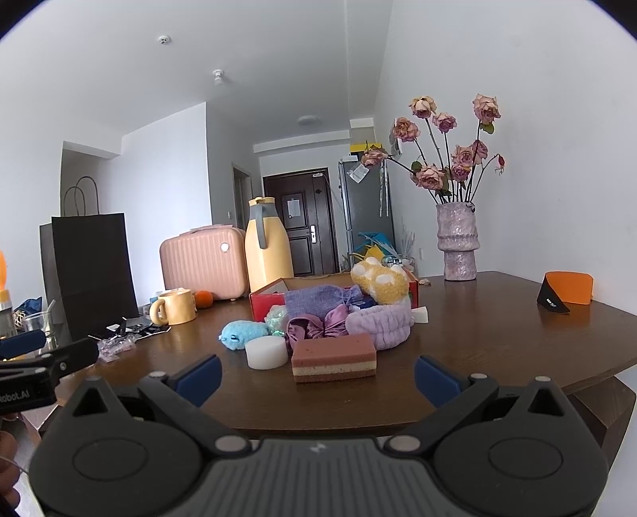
Input: Can you tell me which is farther away, the layered rectangular sponge at (333, 357) or the white foam cylinder at (266, 352)?
Output: the white foam cylinder
Input: In this picture, how far from the camera is the red box at (267, 299)?
Output: 22.9 inches
Input: From the camera's point of view, which is nearer: the point at (397, 376) or the fluffy lilac headband at (378, 324)?
Output: the point at (397, 376)
Input: Tell me how far into the scene the wooden table at (497, 341) sits, measured from the camera.
Output: 14.6 inches
Input: Is the point at (520, 398) nearer to the camera than the point at (395, 302), or the other way round?
Output: the point at (520, 398)
